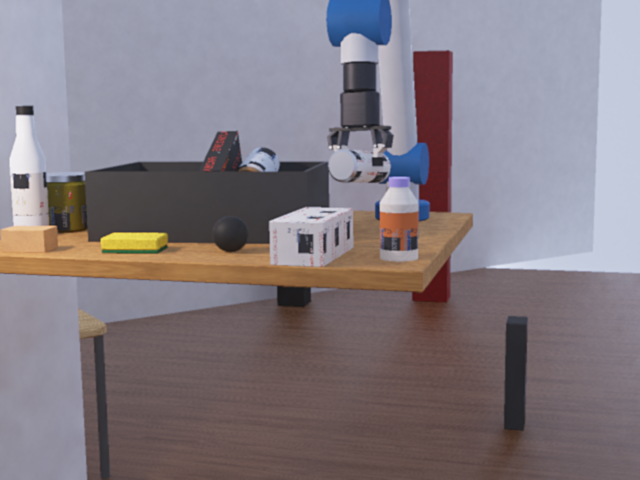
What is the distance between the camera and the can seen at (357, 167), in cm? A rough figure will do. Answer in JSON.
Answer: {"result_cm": 143}
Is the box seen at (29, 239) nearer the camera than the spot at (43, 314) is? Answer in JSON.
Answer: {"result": true}
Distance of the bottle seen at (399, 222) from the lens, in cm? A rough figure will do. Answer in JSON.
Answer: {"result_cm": 130}
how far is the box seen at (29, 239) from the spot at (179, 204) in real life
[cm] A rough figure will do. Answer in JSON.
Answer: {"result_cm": 25}
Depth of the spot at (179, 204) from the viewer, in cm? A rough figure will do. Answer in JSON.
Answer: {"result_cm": 149}
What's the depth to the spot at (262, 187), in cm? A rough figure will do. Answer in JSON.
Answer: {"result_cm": 147}
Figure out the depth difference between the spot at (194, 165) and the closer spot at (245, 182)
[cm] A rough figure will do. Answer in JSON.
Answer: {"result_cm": 27}
